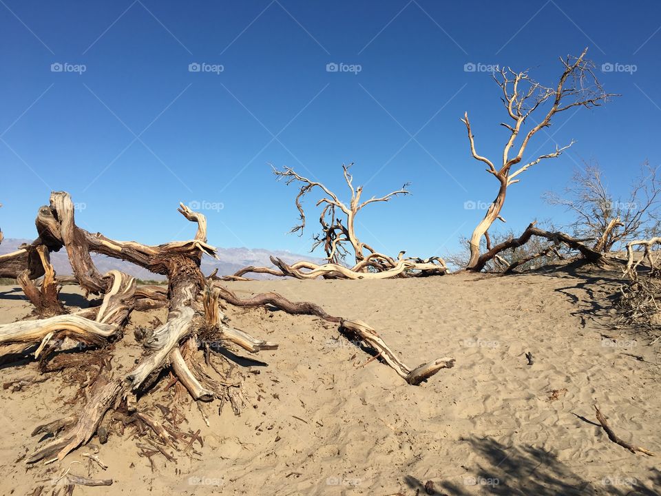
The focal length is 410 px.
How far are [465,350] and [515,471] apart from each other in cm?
298

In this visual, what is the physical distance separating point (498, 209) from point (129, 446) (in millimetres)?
11514

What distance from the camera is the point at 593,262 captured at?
31.3 ft

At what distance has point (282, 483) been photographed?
12.5 feet

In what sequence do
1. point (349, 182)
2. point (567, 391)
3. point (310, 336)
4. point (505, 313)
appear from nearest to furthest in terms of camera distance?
point (567, 391) → point (310, 336) → point (505, 313) → point (349, 182)

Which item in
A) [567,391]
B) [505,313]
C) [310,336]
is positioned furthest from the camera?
[505,313]

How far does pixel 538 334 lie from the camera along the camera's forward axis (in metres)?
7.30

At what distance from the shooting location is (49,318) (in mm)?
4707

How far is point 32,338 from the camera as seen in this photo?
4.70 m

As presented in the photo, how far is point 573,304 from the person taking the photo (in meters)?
8.05

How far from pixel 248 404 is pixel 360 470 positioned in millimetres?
1474

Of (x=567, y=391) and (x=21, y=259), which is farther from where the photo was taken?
(x=21, y=259)

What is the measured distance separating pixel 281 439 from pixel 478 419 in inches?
93.8

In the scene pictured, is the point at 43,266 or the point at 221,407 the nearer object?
the point at 221,407

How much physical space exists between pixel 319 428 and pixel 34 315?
15.4 ft

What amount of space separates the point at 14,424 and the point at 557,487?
17.3ft

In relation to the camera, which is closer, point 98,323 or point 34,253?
point 98,323

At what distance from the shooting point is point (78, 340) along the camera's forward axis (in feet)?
16.3

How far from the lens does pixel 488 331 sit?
300 inches

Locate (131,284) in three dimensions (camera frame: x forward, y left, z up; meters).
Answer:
(6.41, 3.12, -0.58)

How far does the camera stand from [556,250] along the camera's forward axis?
427 inches

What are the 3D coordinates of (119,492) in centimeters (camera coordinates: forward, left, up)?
(347, 179, -207)

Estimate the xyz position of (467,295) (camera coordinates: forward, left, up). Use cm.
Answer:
(977, -326, -112)
